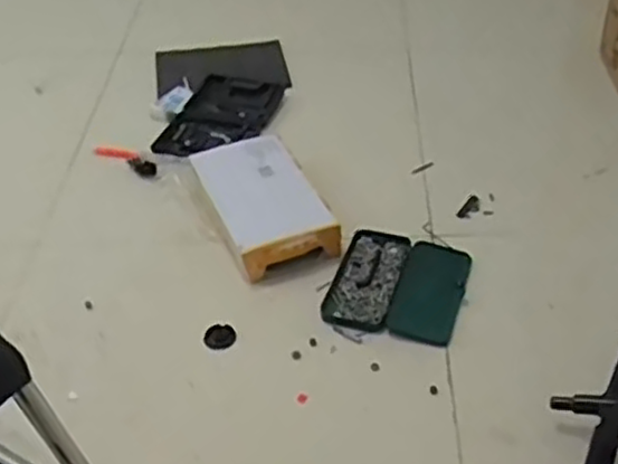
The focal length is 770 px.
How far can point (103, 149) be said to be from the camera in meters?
1.766

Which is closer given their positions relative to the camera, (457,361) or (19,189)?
(457,361)

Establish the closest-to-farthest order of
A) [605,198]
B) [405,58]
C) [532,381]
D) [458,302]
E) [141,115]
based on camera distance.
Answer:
[532,381], [458,302], [605,198], [141,115], [405,58]

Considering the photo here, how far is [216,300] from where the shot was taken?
1.436m

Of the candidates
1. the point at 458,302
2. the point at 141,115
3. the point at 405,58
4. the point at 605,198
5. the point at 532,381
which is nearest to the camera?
the point at 532,381

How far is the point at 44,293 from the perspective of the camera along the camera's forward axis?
1532mm

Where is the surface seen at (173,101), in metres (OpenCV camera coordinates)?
(-0.317, -0.308, 1.906)

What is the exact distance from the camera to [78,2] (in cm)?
242.4

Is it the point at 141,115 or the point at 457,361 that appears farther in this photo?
the point at 141,115

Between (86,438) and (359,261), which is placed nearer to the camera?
(86,438)

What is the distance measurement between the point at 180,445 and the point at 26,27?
154.0cm

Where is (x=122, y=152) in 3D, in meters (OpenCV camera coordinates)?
(-0.404, -0.171, 1.761)

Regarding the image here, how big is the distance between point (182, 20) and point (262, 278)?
1116mm

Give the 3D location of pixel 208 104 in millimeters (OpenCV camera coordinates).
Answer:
(-238, -304, 1919)

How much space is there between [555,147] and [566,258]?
0.377m

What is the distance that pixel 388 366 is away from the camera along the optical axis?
1.300 m

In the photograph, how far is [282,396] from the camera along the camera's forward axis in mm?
1289

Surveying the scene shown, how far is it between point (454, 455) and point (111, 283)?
0.721m

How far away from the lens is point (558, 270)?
1.488 metres

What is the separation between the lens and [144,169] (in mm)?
1744

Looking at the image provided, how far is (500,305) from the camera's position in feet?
4.641

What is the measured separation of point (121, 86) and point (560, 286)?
3.977ft

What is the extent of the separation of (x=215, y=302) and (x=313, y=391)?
10.54 inches
